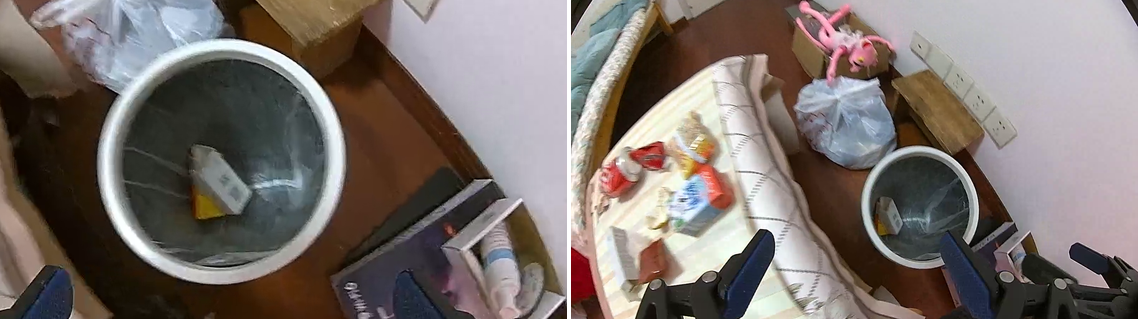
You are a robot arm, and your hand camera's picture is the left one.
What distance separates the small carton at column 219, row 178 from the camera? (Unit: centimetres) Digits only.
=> 58.0
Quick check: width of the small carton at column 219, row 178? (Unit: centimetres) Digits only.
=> 7.6
